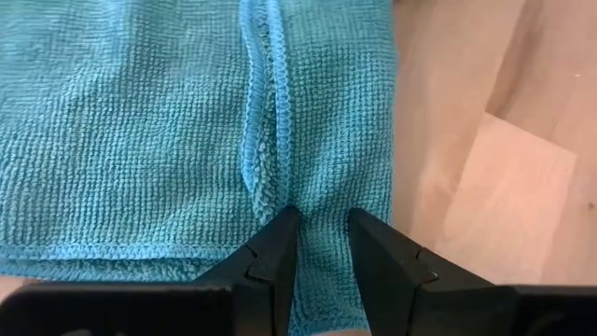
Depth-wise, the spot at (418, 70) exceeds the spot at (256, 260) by 5.8 cm.
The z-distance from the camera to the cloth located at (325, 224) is 10.6 cm.
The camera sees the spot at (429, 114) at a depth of 12.3 cm.
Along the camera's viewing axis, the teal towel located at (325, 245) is 10.5 cm out.
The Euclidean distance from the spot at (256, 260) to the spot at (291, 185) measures 4.4 cm.
